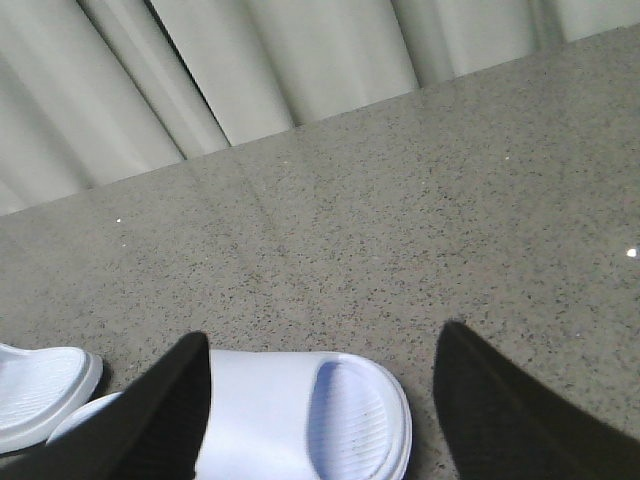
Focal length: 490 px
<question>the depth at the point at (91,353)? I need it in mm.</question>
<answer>393</answer>
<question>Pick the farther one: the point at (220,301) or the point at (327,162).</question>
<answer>point at (327,162)</answer>
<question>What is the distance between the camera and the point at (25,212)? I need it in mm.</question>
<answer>768</answer>
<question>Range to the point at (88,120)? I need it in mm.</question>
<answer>688</answer>
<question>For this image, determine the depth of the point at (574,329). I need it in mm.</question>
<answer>279</answer>
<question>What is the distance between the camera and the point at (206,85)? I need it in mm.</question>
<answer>622</answer>
